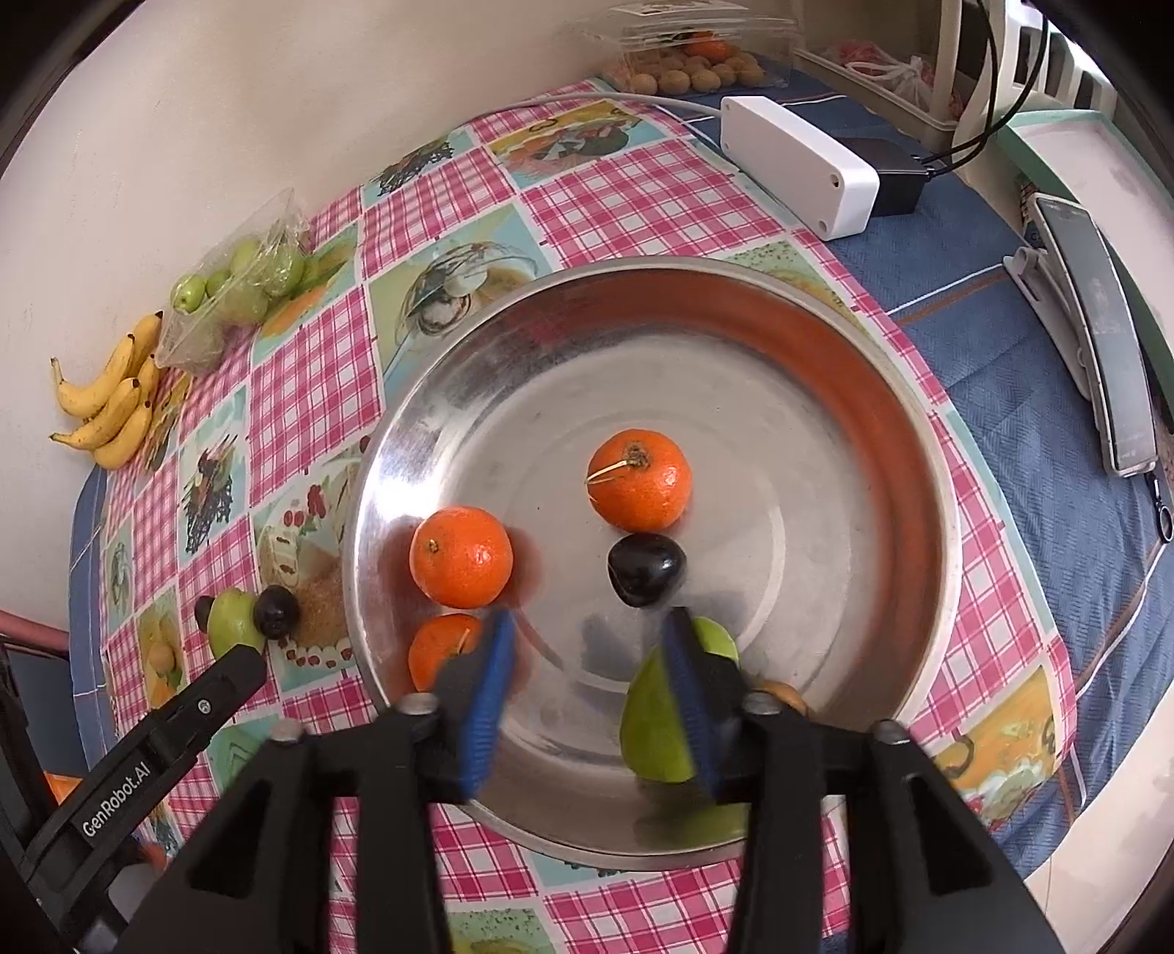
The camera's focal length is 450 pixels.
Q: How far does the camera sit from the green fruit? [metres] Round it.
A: 0.12
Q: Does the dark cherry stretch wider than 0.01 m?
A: yes
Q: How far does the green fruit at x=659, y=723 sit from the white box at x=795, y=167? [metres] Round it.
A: 0.27
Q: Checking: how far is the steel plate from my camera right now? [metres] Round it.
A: 0.15
